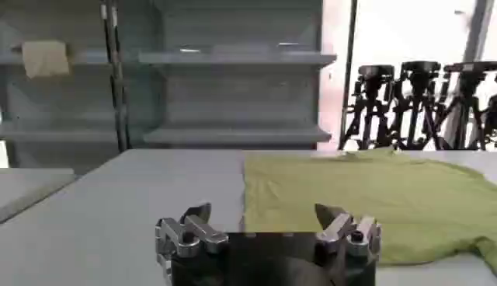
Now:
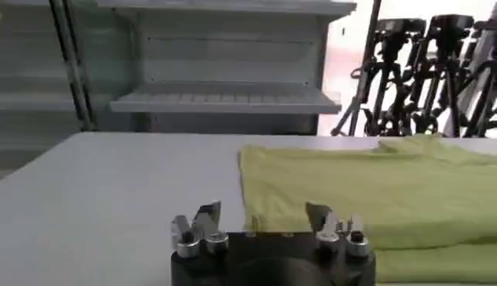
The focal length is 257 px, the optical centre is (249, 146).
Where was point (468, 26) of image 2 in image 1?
[435, 69]
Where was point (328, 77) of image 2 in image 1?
[321, 113]
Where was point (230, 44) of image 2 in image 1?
[239, 88]
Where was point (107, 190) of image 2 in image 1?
[160, 177]
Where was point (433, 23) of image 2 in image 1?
[404, 68]
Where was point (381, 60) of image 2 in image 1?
[365, 97]
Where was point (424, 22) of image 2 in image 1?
[392, 67]
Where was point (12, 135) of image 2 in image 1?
[58, 166]
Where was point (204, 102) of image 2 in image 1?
[219, 134]
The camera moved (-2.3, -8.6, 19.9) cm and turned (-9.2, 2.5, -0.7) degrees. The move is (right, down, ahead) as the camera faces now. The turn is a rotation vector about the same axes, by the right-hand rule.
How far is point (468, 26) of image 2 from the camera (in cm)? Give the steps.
Match in image 1: (435, 69)
Lens distortion: small
Corrected for the turn = (435, 69) rotated by (9.2, -2.5, 0.7) degrees = (430, 27)
Disparity in x = 430 - 468 = -38 px
Pixels from centre = 430 - 249 = 181 px
Depth = (focal length * move right - pixels from centre * move ahead) / disparity = (257 * (-2.3) - 181 * 19.9) / (-38) = (-591.1 - 3601.9) / (-38) = -4193 / (-38) = 110.3 cm
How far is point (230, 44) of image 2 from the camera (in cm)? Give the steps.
Match in image 1: (239, 88)
Lens distortion: small
Corrected for the turn = (239, 88) rotated by (9.2, -2.5, 0.7) degrees = (228, 42)
Disparity in x = 228 - 230 = -2 px, too small to triangulate
Depth ≈ 124.3 cm
